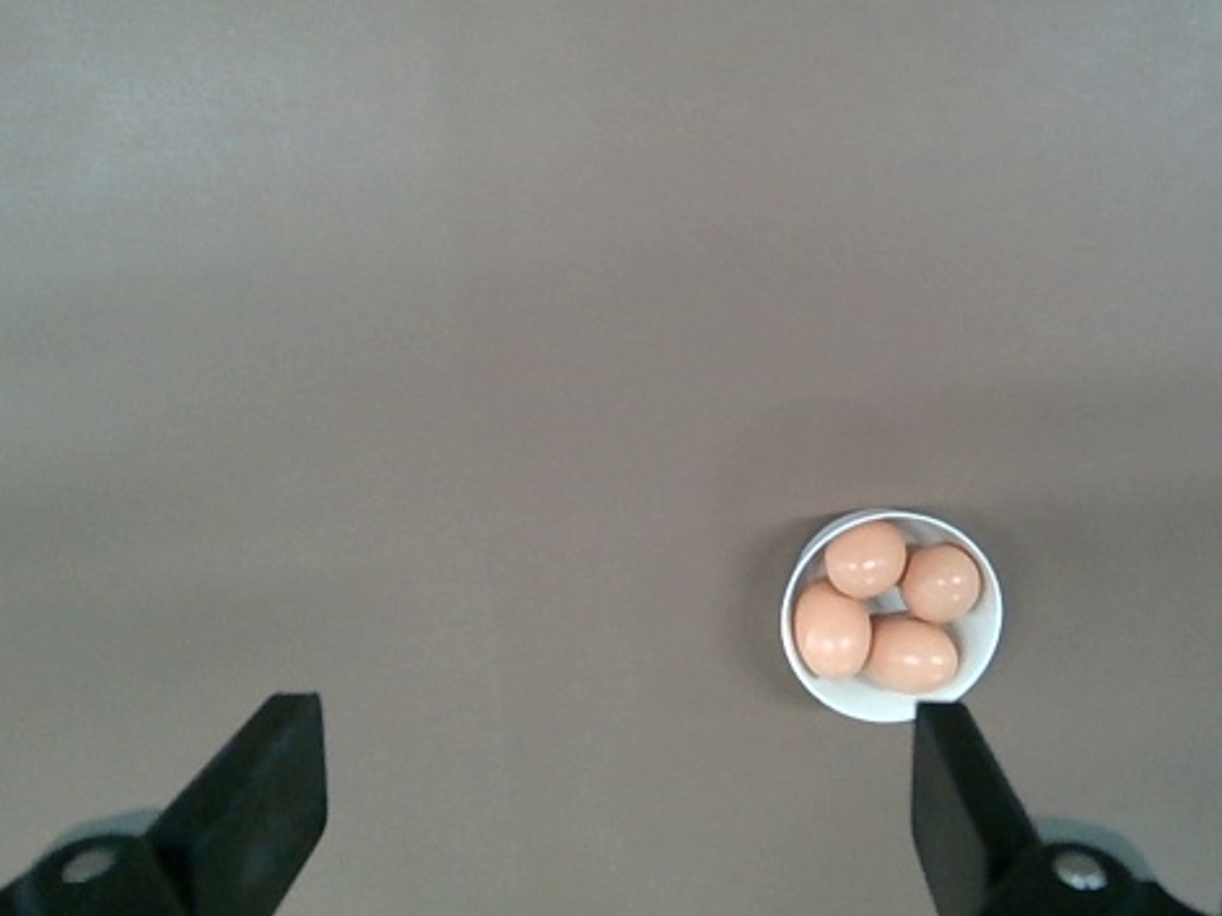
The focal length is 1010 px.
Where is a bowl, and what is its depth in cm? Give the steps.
Location: (852, 696)
Edges: (782, 616), (1000, 616)
Size in pixels = 1000 − 782 = 218 px
Real size ≈ 11.8 cm
Depth = focal length × real size / size in pixels = 1010 × 11.8 / 218 = 54.7 cm
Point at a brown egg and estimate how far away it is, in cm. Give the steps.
Location: (943, 579)
Edges: (901, 583), (982, 583)
Size in pixels = 982 − 901 = 81 px
Real size ≈ 4.2 cm
Depth = focal length × real size / size in pixels = 1010 × 4.2 / 81 = 52.4 cm
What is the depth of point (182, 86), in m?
0.530
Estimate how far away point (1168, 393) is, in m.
0.569
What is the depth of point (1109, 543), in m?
0.580
